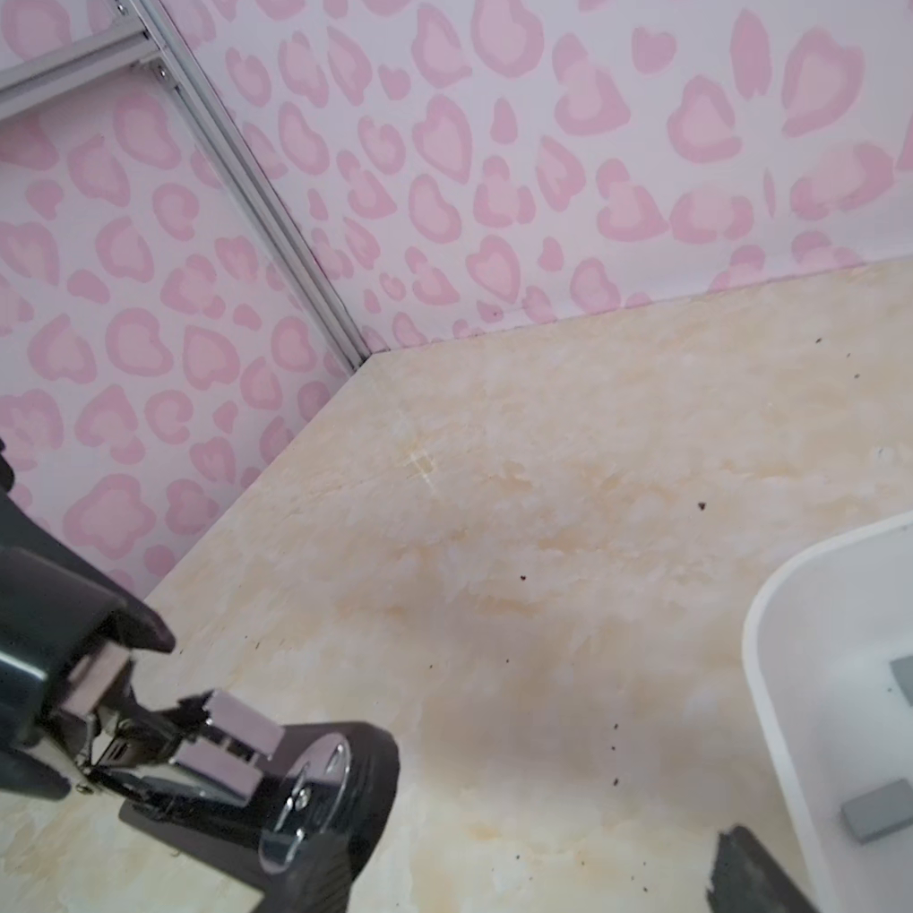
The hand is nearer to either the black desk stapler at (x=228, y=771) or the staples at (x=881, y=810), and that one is the black desk stapler.
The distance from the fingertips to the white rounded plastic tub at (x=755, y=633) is 163 mm.
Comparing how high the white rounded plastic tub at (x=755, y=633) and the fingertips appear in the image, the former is higher.
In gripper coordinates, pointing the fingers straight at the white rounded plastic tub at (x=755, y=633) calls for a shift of 90 mm to the right and 53 mm down.
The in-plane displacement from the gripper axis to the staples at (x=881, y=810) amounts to 136 mm to the right and 106 mm down.
